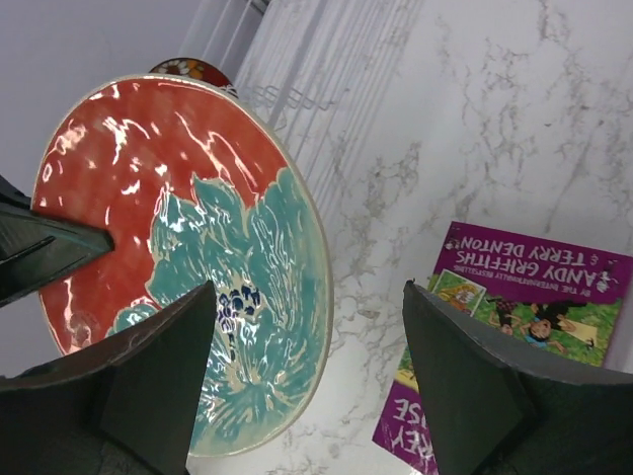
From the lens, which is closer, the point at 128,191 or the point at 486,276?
the point at 128,191

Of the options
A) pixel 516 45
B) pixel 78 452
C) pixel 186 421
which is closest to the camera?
pixel 78 452

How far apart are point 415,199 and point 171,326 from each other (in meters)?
0.336

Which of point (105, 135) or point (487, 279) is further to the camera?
point (487, 279)

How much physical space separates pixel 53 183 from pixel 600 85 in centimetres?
41.4

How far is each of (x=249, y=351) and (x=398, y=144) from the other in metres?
0.302

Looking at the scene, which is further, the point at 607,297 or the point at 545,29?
the point at 545,29

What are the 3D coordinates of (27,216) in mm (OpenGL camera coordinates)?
(-181, 13, -245)

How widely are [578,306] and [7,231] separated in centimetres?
37.6

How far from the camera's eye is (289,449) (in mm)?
413

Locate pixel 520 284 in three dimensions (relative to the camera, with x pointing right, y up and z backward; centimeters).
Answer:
(15.1, -3.5, -29.3)

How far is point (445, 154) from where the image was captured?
39.6 cm

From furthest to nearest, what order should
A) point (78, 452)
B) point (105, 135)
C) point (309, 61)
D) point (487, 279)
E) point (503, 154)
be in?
point (309, 61)
point (503, 154)
point (487, 279)
point (105, 135)
point (78, 452)

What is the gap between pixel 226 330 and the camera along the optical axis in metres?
0.227

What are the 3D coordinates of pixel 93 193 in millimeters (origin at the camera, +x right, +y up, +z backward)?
(-143, 28, -251)

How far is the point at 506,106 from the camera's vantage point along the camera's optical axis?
1.206 ft

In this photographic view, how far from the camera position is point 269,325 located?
211 millimetres

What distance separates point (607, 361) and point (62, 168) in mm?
376

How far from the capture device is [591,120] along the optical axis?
31.7 centimetres

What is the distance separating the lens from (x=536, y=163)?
1.101ft

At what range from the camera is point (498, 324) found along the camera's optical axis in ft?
0.967

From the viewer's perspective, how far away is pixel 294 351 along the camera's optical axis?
202mm

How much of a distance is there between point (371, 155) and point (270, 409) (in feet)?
1.054
